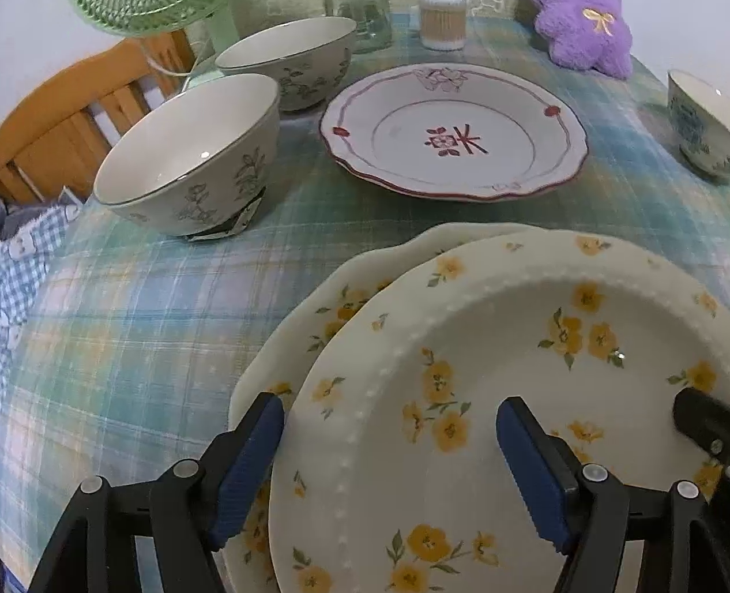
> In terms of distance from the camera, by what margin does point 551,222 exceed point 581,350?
6.2 cm
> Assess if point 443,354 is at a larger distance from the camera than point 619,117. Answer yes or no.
no
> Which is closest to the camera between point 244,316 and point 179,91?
point 244,316
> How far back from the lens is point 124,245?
23.2 cm
